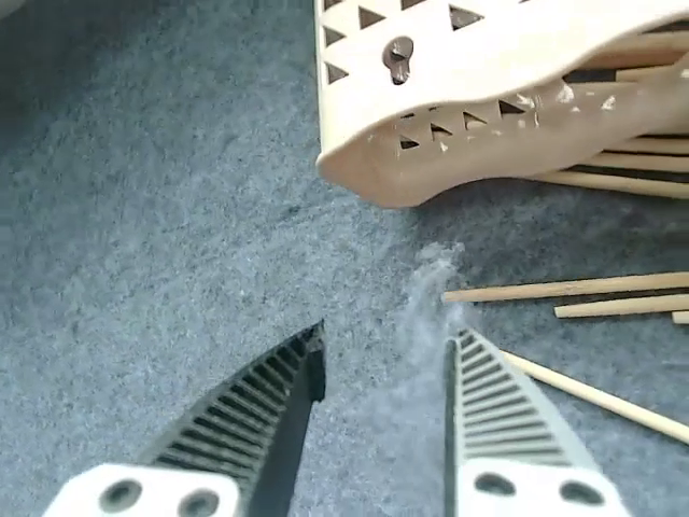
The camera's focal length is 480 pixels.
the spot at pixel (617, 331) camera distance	0.189 metres
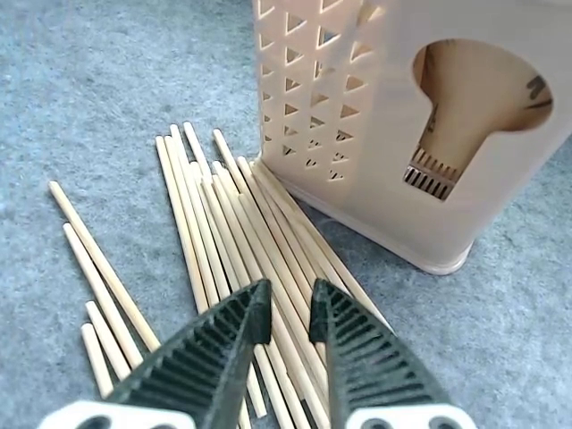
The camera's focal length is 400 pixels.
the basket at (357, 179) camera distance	0.215 metres
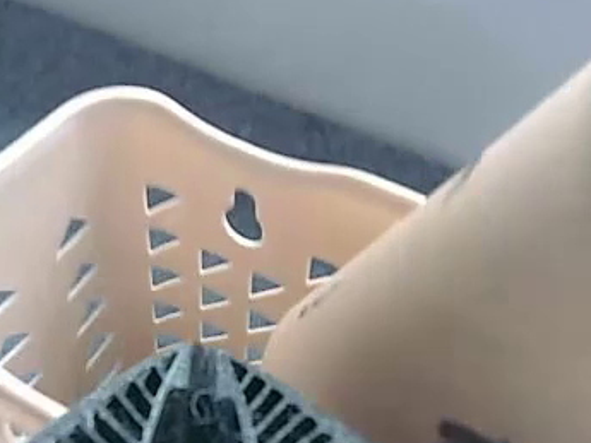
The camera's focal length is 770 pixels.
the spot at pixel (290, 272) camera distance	0.192 metres
